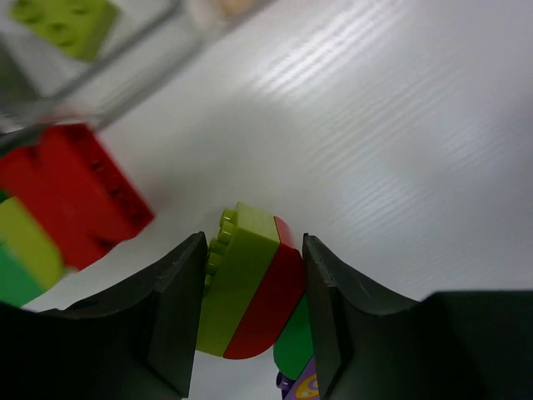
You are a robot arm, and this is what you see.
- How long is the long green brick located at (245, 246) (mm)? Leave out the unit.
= 67
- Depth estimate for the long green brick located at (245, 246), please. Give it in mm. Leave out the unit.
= 131
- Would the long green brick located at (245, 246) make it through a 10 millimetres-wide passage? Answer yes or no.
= No
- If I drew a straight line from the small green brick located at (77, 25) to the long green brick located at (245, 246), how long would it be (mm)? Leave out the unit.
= 124
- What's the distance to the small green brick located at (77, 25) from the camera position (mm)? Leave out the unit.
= 144
